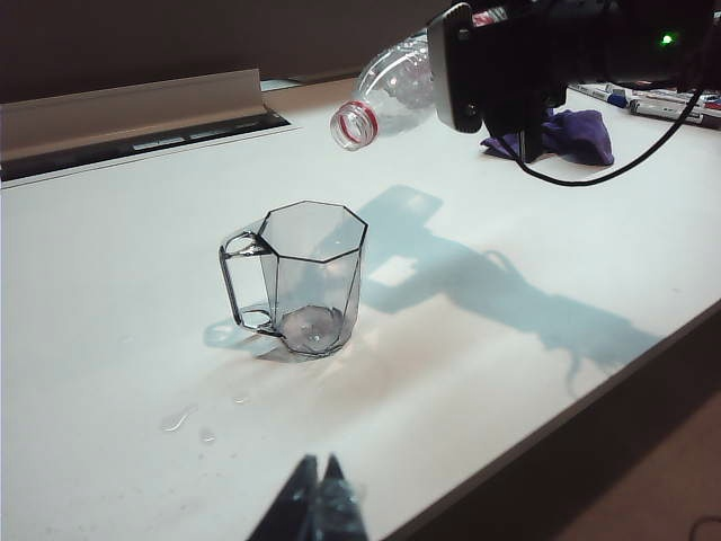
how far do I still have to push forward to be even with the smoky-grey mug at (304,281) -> Roughly 242 mm.
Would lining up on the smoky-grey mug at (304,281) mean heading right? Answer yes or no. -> no
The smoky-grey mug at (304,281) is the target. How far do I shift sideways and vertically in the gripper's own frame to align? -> 39 mm to the left, then 98 mm down.
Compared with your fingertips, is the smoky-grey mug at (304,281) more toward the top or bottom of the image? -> Top.
